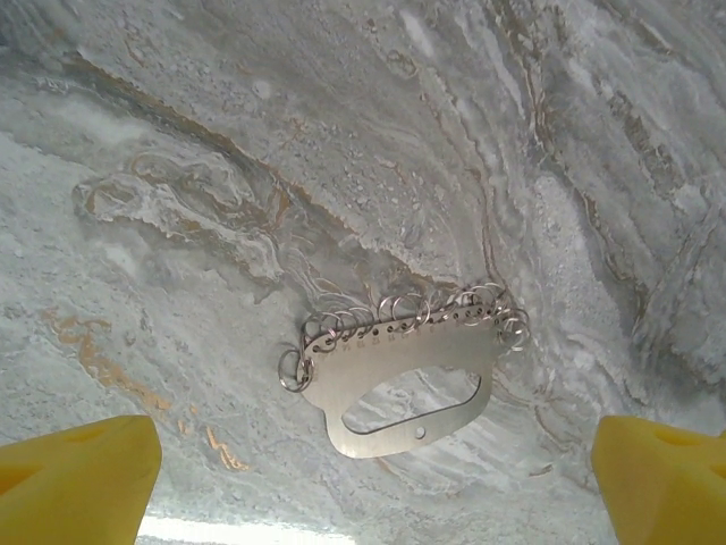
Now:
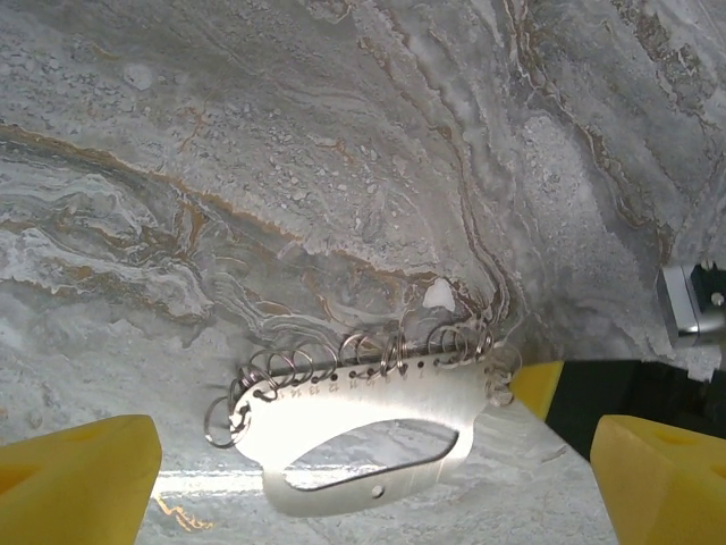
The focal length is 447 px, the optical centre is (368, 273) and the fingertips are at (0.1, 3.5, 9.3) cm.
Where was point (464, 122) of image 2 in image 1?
[491, 169]
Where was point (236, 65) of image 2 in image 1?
[331, 95]
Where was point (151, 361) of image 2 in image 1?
[228, 309]
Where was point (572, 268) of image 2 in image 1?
[565, 304]
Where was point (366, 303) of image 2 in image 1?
[401, 298]
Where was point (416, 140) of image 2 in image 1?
[454, 176]
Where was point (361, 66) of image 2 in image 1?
[420, 113]
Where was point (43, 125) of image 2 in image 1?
[190, 110]
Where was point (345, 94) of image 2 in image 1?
[406, 131]
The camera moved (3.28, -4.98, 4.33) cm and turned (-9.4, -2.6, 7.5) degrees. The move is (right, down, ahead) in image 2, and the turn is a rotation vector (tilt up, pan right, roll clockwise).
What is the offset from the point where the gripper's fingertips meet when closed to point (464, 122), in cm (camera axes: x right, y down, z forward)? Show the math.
Same point in image 1: (491, 169)
Lens distortion: small
With the camera's turn undone = (491, 169) rotated by (9.4, 2.6, -7.5) degrees = (500, 68)
Parallax in y = 68 - 122 = -54 px
Pixels from centre = 68 - 273 = -205 px
Depth = (focal length * move down - pixels from centre * move ahead) / parallax = (447 * (-4.98) - (-205) * 4.33) / (-54) = (-2226.06 - (-887.65)) / (-54) = -1338.41 / (-54) = 24.8 cm
Right of the camera = (x - centre x) * depth / focal length = (464 - 368) * 24.8 / 447 = 5.3 cm
Down from the camera = (y - centre y) * depth / focal length = (122 - 273) * 24.8 / 447 = -8.4 cm
Offset = (right, down, depth) - fingertips = (5.3, -8.4, 24.8) - (0.1, 3.5, 9.3) = (5.2, -11.9, 15.5) cm
Between the fingers? no
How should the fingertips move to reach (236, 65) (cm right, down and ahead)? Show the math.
Same point in image 1: (331, 95)
Lens distortion: small
With the camera's turn undone = (331, 95) rotated by (9.4, 2.6, -7.5) degrees = (319, 10)
Parallax in x = 319 - 236 = 83 px
Pixels from centre = 319 - 368 = -49 px
Depth = (focal length * move right - pixels from centre * move ahead) / parallax = (447 * 3.28 - (-49) * 4.33) / 83 = (1466.16 - (-212.17)) / 83 = 1678.33 / 83 = 20.2 cm
Right of the camera = (x - centre x) * depth / focal length = (236 - 368) * 20.2 / 447 = -6.0 cm
Down from the camera = (y - centre y) * depth / focal length = (65 - 273) * 20.2 / 447 = -9.4 cm
Offset = (right, down, depth) - fingertips = (-6.0, -9.4, 20.2) - (0.1, 3.5, 9.3) = (-6.1, -12.9, 10.9) cm
Between the fingers? no
